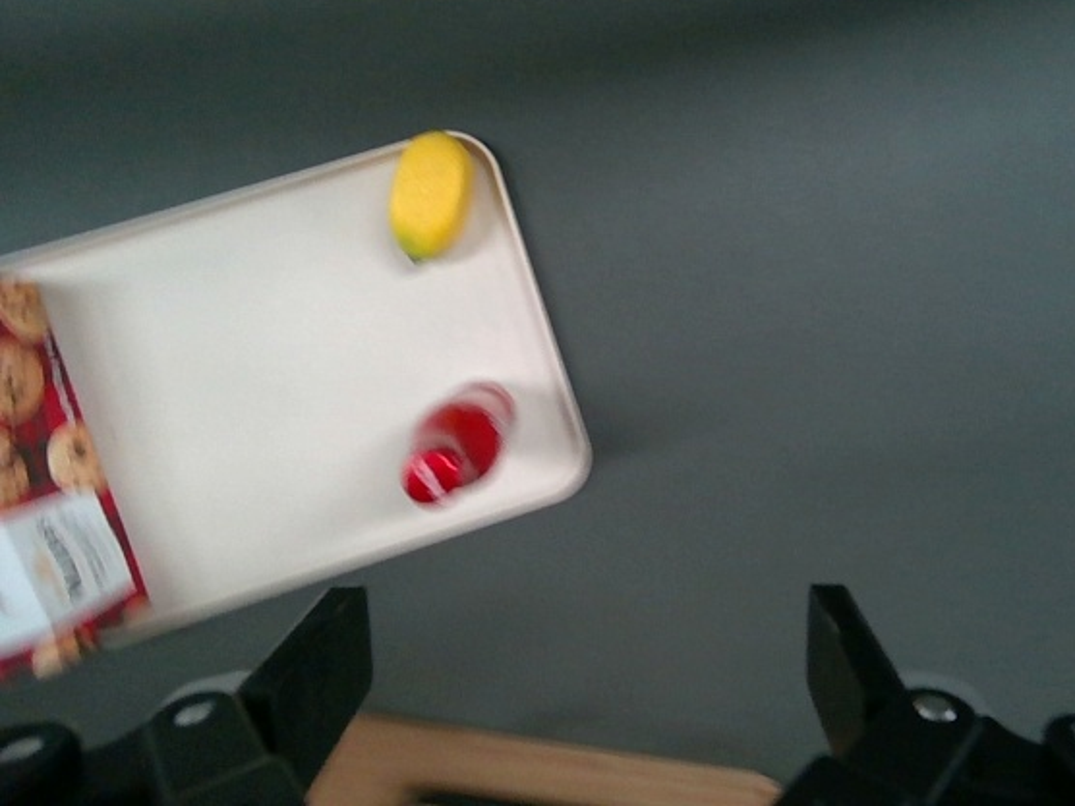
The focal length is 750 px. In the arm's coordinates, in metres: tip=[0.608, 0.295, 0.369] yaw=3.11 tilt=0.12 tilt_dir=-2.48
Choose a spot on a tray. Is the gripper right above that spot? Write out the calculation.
Tray: pixel (273, 383)
Spot straight below the gripper: (567, 392)
Gap right in the picture ~ -0.203 m
Gap up in the picture ~ 0.013 m
Picture right, in the arm's axes = (cos(yaw), sin(yaw)) = (cos(3.11), sin(3.11)) = (-1.000, 0.032)
Picture up, in the arm's axes = (-sin(yaw), cos(yaw)) = (-0.032, -1.000)
Move = gap right * picture right + gap up * picture up = -0.203 * (-1.000, 0.032) + 0.013 * (-0.032, -1.000) = (0.203, -0.019) m
Goal = tip + move = (0.608, 0.295) + (0.203, -0.019) = (0.811, 0.276) m
Distance to move = sqrt(0.203**2 + (-0.019)**2) = 0.204 m
Lined up (within 0.02 m)? 0.204 >= 0.02, so no
